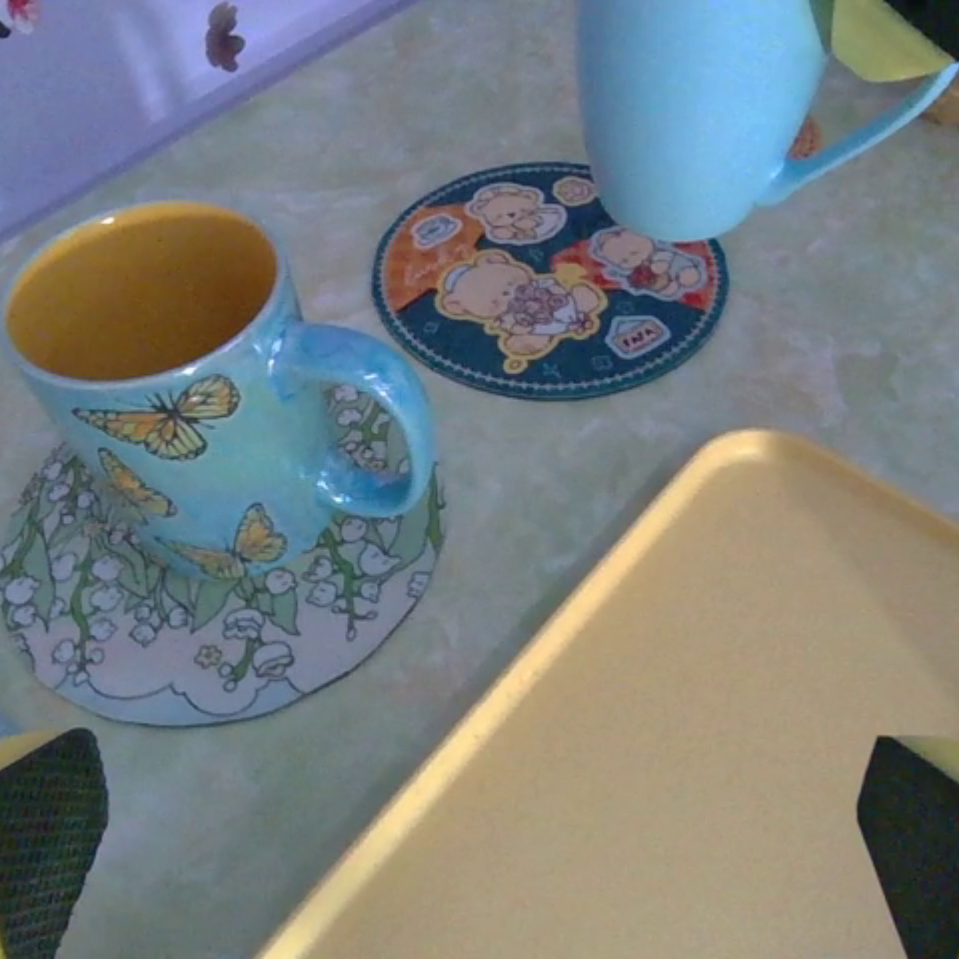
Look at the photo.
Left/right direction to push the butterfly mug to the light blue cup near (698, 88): right.
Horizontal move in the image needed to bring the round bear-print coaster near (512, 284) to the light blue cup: right.
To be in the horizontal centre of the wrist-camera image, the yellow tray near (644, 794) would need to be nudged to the left.
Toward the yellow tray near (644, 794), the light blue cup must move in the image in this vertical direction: down.
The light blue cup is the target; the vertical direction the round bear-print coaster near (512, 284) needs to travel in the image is up.
